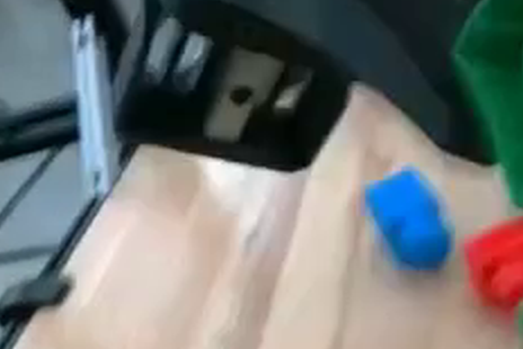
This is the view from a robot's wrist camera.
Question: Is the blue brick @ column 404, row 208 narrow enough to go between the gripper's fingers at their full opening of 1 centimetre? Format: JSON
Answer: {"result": false}

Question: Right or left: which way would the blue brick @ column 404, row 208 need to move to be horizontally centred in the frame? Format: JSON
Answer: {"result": "left"}

